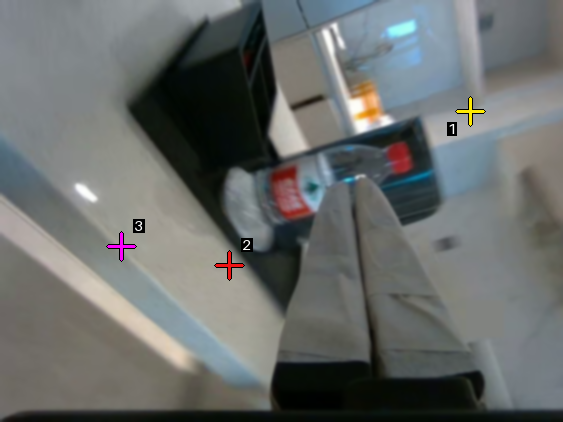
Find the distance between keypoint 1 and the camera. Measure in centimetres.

272.8 cm

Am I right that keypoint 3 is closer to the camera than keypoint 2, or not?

yes

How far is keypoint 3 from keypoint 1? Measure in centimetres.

296.8 cm

